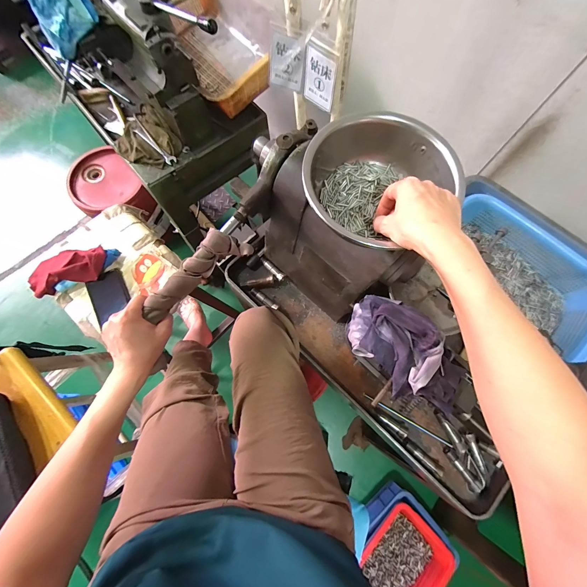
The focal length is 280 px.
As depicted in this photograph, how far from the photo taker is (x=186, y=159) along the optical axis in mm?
694

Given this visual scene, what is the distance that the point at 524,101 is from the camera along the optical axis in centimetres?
53.7

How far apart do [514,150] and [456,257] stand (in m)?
0.577

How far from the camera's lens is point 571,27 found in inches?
16.94

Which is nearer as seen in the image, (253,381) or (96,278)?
(253,381)

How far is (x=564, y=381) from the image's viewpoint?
19.3 centimetres

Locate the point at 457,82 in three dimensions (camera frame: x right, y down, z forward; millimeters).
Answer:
(364, -467, 613)

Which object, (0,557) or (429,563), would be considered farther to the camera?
(429,563)

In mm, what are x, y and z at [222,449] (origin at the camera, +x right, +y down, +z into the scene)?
(-124, 275, 484)

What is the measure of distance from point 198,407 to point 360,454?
0.868 meters

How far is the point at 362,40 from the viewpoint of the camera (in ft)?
2.274

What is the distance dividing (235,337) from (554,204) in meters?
0.743

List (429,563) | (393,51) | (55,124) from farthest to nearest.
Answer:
(55,124)
(429,563)
(393,51)

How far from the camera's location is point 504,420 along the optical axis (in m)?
0.208

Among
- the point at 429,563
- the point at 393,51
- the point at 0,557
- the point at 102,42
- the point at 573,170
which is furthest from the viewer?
the point at 429,563

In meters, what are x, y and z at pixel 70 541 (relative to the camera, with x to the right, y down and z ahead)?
(-0.214, 0.239, 0.264)

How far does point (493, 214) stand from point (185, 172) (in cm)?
73.4

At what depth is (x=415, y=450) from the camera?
528 millimetres

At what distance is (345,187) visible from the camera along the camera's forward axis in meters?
0.369

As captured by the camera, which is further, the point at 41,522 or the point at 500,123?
the point at 500,123

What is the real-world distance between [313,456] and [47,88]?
2.238 m

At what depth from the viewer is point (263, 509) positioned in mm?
375

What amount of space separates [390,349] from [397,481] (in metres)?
1.066
